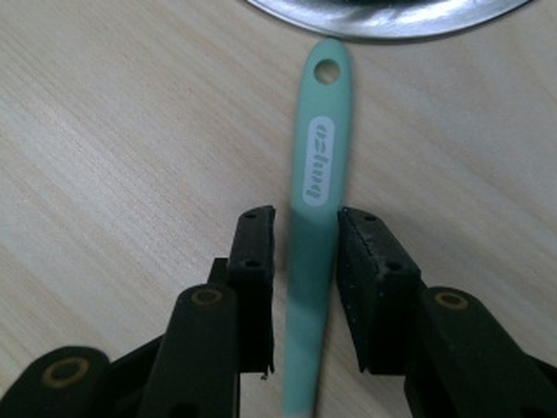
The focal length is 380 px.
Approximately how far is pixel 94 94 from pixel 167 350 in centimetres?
9.3

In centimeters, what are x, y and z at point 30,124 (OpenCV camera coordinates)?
(-8.0, -2.7, 11.9)

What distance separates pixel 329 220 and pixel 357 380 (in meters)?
0.05

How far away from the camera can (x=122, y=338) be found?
122 mm

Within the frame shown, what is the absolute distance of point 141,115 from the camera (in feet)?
0.38

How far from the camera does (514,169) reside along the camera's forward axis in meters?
0.11

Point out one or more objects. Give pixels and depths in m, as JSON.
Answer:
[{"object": "mint-green spatula", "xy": [315, 185], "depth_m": 0.109}]

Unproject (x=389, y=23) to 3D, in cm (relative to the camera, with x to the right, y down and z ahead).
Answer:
(3.1, -5.2, 10.6)

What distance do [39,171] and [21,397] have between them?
91 mm

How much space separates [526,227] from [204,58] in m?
0.11

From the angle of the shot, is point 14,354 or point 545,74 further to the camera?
point 14,354

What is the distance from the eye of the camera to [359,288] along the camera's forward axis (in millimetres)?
77

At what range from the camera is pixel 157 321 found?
120mm

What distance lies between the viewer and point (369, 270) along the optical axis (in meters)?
0.07

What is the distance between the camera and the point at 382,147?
0.11m

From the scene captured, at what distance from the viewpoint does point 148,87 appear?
0.12 metres
